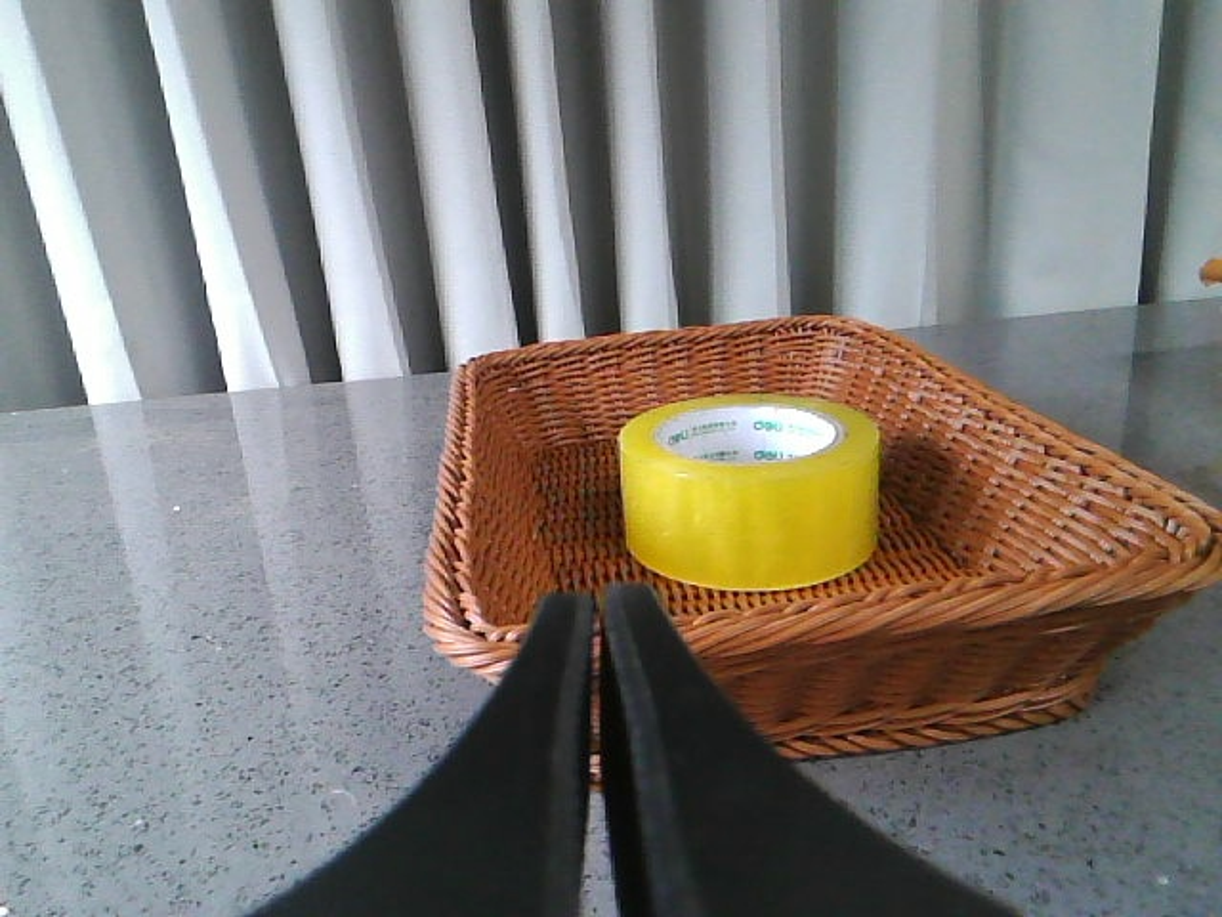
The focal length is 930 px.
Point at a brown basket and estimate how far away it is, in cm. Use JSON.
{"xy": [476, 553], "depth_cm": 31.1}
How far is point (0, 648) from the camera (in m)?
0.39
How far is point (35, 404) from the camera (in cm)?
76.4
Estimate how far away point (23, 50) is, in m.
0.65
